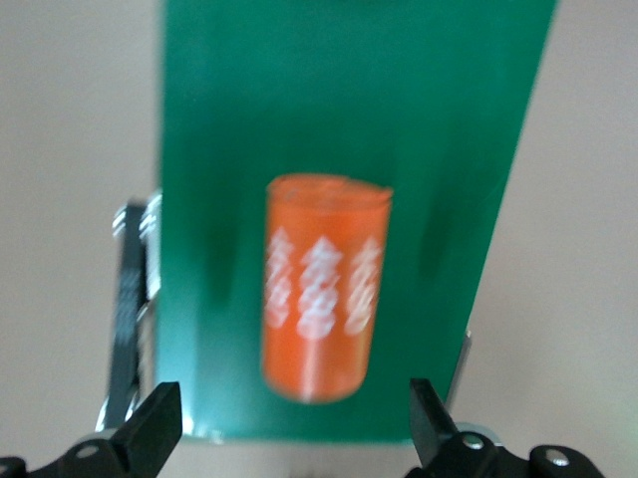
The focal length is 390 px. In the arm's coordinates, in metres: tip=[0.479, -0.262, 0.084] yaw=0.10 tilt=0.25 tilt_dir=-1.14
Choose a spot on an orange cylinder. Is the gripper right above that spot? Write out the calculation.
Orange cylinder: pixel (326, 223)
Where the gripper would land: (297, 389)
Gap right in the image ≈ 0.013 m
Gap up in the image ≈ 0.075 m
Image right, in the arm's axes = (cos(yaw), sin(yaw)) = (cos(0.10), sin(0.10)) = (0.995, 0.100)
Image up, in the arm's axes = (-sin(yaw), cos(yaw)) = (-0.100, 0.995)
Move = gap right * image right + gap up * image up = 0.013 * (0.995, 0.100) + 0.075 * (-0.100, 0.995) = (0.005, 0.076) m
Goal = tip + move = (0.479, -0.262) + (0.005, 0.076) = (0.484, -0.186) m
Distance to move = sqrt(0.005^2 + 0.076^2) = 0.076 m
Lined up (within 0.02 m)? 0.076 >= 0.02, so no
